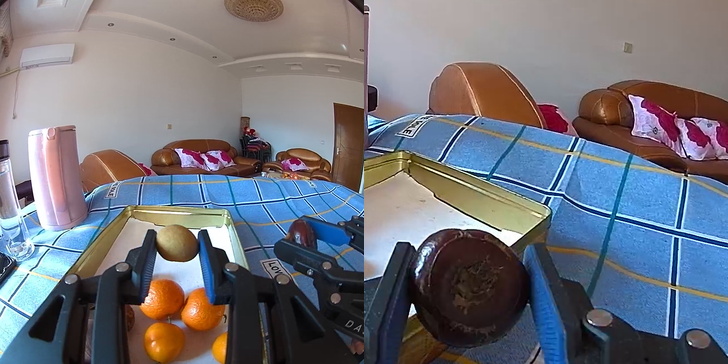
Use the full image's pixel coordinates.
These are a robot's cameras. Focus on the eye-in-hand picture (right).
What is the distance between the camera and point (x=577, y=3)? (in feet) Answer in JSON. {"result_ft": 8.2}
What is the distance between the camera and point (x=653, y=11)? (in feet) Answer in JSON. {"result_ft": 9.0}
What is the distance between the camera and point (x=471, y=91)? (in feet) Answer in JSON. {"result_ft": 4.4}
